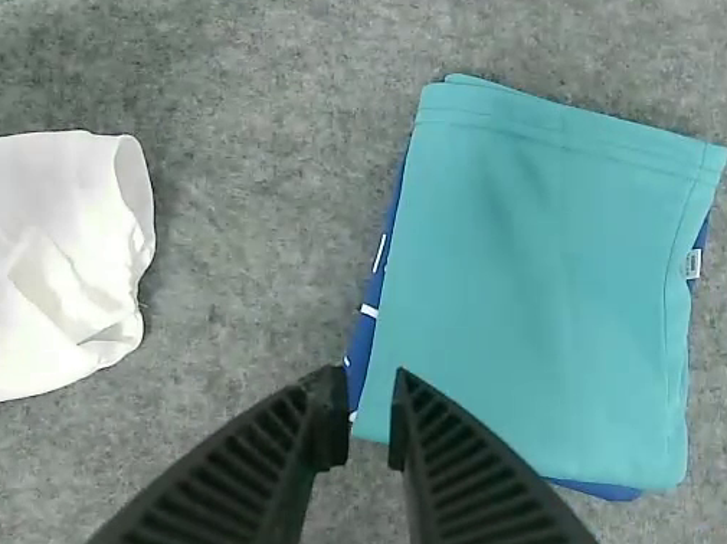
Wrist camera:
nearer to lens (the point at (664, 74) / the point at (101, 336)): the point at (101, 336)
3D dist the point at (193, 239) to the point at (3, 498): 13.9 cm
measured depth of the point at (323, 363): 31.1 cm
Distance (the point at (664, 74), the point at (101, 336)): 31.9 cm
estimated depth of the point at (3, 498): 28.8 cm
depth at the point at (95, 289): 30.0 cm
